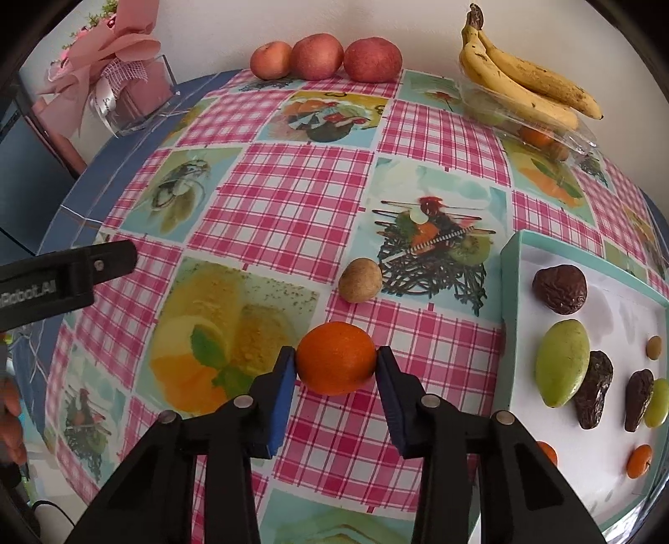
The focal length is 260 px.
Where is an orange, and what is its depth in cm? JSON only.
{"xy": [336, 357], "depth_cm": 10.6}
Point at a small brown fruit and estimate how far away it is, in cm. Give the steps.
Location: (359, 279)
Edges: (345, 301), (376, 263)
Size in the image = sqrt((376 - 345)^2 + (301 - 263)^2) = 49 px
Real size ≈ 2.6 cm
Depth = focal length * real size / size in the image = 260 * 2.6 / 49 = 13.8 cm
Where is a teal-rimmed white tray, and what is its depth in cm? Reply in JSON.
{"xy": [512, 293], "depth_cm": 12.1}
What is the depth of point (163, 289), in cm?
16.4
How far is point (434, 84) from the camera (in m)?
0.252
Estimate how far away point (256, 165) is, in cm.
20.0
